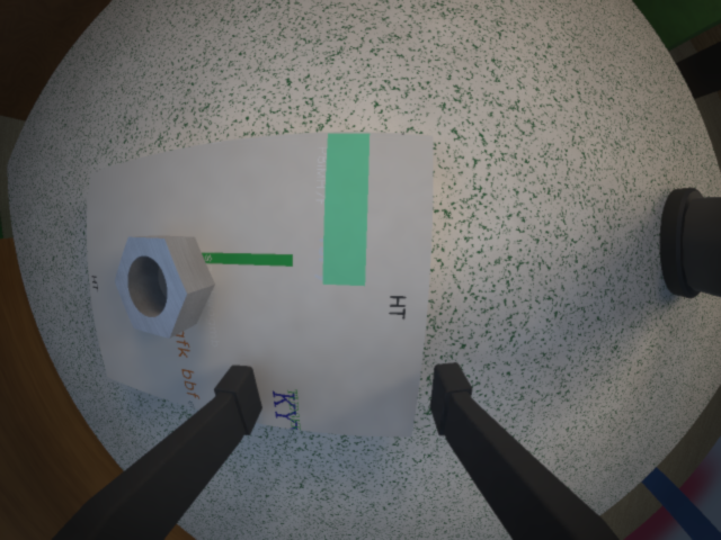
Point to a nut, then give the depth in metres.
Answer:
(180, 279), 0.086 metres

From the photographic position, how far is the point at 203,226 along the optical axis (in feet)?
0.34

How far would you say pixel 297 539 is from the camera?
6.79 inches

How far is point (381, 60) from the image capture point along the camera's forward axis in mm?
122

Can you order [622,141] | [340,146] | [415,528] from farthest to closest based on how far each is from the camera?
[415,528]
[622,141]
[340,146]

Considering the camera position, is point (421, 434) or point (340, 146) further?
point (421, 434)

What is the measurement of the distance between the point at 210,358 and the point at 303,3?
0.21 metres

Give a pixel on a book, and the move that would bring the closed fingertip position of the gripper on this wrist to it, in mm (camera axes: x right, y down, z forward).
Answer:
(279, 273), offset (-23, -49, -5)

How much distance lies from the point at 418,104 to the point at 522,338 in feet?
0.46

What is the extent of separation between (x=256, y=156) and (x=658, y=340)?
0.31m

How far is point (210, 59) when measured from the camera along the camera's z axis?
0.12m

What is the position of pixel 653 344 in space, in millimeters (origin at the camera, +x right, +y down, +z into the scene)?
(241, 62, 133)

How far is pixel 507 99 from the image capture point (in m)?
0.12

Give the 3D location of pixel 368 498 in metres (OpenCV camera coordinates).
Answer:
(0.006, 0.169, 0.159)

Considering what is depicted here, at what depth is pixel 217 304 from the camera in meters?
0.11

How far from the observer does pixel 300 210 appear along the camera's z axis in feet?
0.33

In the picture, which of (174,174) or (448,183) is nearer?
(174,174)

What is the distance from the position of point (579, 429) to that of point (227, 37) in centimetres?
37.5

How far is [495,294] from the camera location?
0.14 meters
